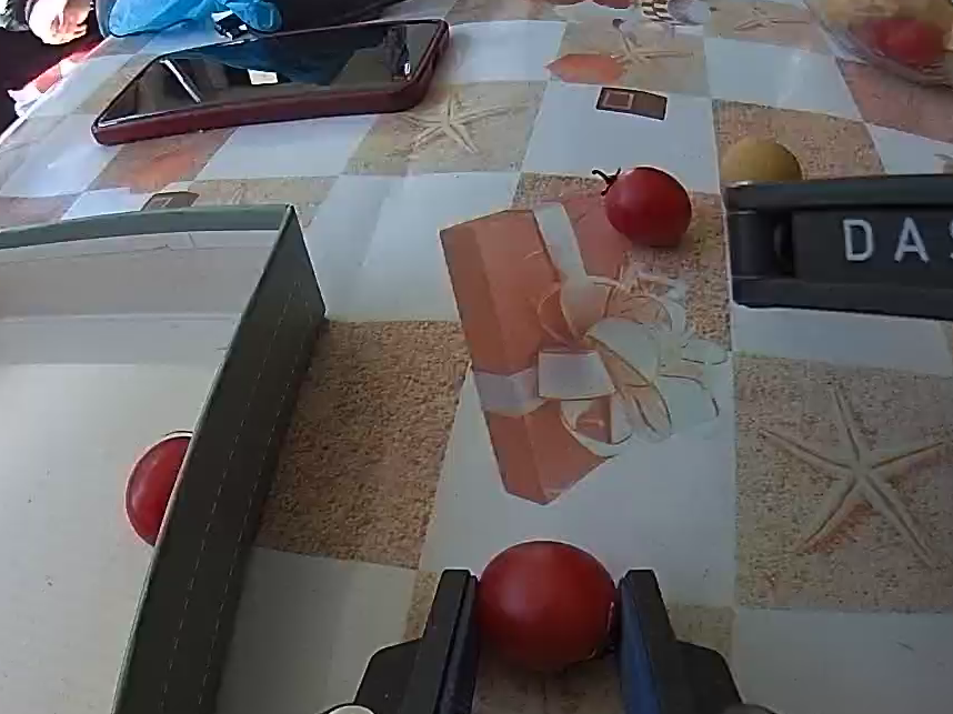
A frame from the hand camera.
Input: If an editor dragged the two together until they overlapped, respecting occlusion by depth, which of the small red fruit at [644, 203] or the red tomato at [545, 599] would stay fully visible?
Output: the red tomato
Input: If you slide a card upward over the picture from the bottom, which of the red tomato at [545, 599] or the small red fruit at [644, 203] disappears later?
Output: the small red fruit
